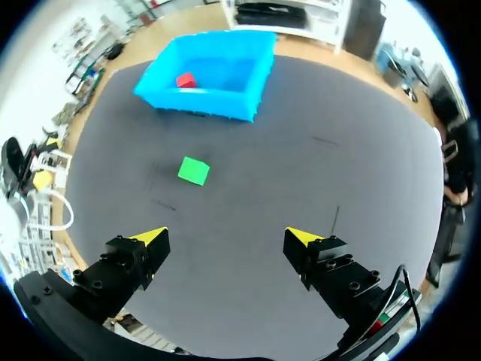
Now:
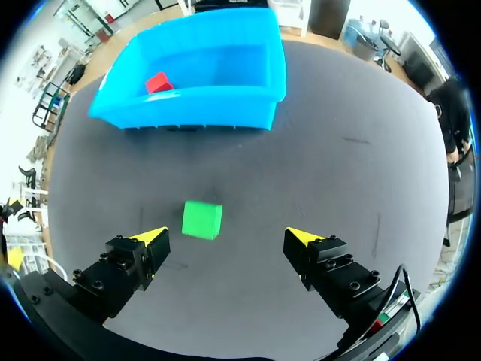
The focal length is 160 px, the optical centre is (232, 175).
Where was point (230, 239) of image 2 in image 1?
[208, 191]
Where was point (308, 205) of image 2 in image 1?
[268, 178]
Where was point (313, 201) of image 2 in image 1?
[273, 176]
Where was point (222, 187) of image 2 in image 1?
[212, 155]
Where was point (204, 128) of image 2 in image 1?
[210, 115]
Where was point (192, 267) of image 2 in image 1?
[178, 208]
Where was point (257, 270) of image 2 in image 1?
[222, 219]
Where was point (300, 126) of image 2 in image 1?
[276, 123]
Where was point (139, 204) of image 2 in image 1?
[155, 160]
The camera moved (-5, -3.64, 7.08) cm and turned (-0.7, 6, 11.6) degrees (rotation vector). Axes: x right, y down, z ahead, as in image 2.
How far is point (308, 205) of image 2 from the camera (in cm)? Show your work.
In image 1: (268, 178)
Lens distortion: too large to triangulate
Estimated depth ≈ 14.7 cm
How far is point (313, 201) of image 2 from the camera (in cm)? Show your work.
In image 1: (273, 176)
Lens distortion: too large to triangulate
Estimated depth ≈ 14.6 cm
